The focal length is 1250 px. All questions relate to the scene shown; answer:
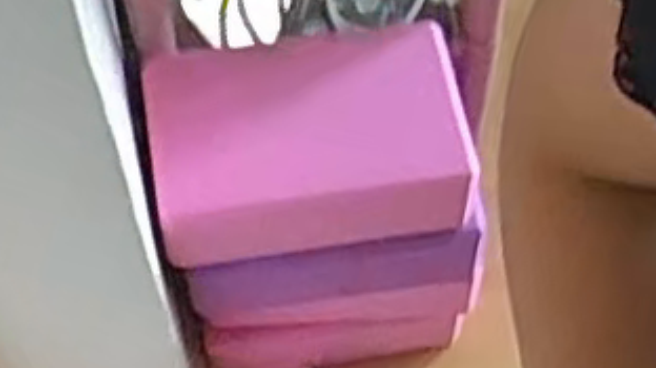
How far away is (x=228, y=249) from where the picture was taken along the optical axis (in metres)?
0.906

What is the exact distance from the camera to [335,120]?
0.907 m

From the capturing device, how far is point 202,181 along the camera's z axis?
87.9cm

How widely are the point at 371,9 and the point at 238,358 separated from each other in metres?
0.322

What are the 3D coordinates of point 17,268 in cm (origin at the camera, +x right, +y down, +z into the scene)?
(-21.0, 5.7, 84.7)

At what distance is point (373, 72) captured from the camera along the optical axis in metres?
0.915

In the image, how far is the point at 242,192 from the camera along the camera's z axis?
879mm

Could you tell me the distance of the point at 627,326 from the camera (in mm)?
476

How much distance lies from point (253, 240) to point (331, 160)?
0.082m

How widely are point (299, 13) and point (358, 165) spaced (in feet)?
0.806

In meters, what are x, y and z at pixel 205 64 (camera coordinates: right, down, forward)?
(-0.092, -0.090, 0.936)

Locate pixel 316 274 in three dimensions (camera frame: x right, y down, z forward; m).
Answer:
(-0.009, 0.069, 0.954)

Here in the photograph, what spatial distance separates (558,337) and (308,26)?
2.127ft

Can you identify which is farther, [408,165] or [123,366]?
[123,366]

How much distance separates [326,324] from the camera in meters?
1.035

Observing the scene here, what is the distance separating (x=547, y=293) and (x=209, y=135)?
0.460 m

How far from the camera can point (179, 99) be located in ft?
2.987

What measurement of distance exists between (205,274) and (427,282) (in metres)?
0.182

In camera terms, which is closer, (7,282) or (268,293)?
(7,282)

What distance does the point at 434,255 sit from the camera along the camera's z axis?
95.5 centimetres
